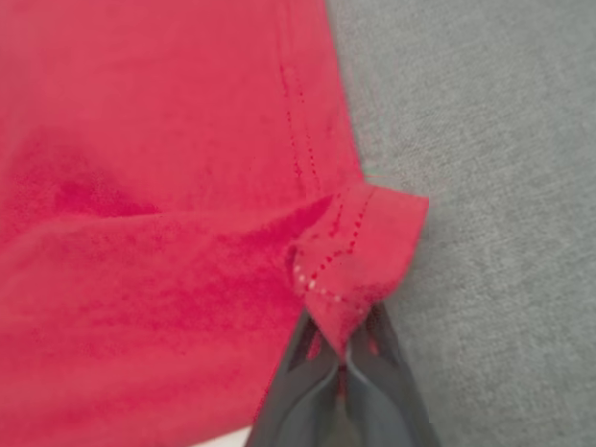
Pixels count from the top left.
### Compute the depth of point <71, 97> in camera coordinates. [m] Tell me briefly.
Looking through the camera, point <71, 97> is about 0.171 m away.

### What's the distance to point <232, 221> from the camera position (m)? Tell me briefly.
Point <232, 221> has a depth from the camera of 0.126 m.

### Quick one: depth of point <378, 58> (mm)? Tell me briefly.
In camera coordinates, point <378, 58> has a depth of 139 mm.

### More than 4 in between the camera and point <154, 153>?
yes

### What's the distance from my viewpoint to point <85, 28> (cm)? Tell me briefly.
The depth of point <85, 28> is 18.9 cm.

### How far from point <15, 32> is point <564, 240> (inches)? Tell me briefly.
Taking depth into account, point <564, 240> and point <15, 32> are 8.5 in apart.

